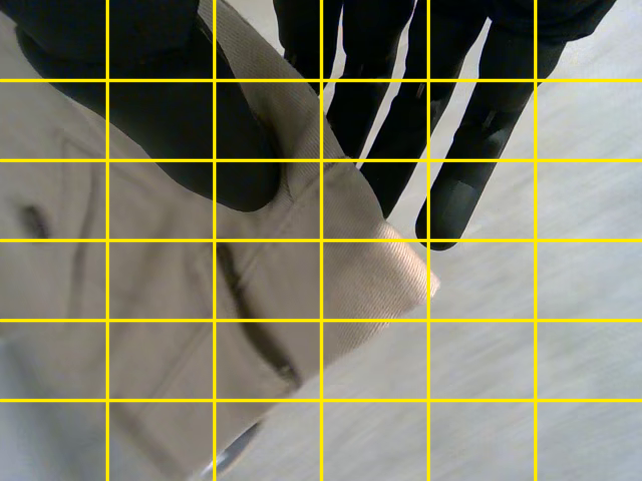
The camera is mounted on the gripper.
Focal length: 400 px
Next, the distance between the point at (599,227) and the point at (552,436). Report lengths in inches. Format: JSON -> {"value_in": 11.3}
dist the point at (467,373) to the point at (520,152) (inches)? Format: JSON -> {"value_in": 12.6}
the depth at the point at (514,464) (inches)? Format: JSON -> {"value_in": 19.3}
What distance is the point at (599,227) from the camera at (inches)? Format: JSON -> {"value_in": 21.6}
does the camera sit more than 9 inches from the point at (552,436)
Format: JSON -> {"value": true}
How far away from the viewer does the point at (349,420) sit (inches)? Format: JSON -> {"value_in": 19.8}
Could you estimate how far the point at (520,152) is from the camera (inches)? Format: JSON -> {"value_in": 22.4}
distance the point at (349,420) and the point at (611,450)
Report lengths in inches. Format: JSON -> {"value_in": 13.0}
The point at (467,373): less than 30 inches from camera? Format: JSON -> {"value": true}
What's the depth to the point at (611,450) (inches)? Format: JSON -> {"value_in": 19.3}
